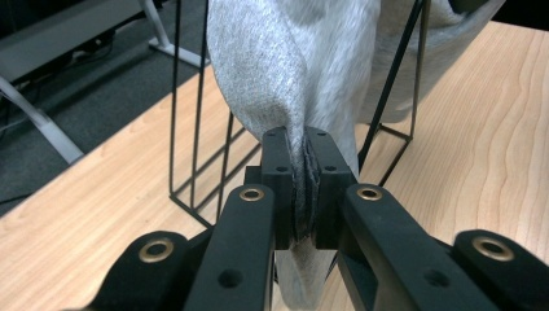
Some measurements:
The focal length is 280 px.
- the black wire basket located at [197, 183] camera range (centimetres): 28.6
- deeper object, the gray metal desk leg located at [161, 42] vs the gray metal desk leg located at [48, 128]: gray metal desk leg located at [161, 42]
